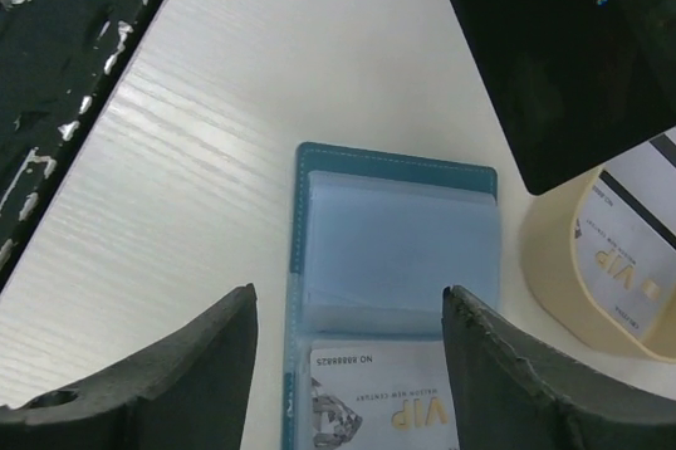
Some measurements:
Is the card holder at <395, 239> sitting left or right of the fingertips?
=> I'm going with right.
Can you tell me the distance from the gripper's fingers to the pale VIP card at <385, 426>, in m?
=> Estimated at 0.107 m.
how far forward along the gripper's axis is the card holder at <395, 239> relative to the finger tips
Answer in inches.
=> 2.8 in.
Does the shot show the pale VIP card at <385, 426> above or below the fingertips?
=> In the shot, the pale VIP card at <385, 426> is below the fingertips.
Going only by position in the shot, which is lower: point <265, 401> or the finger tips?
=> Point <265, 401> is lower in the shot.
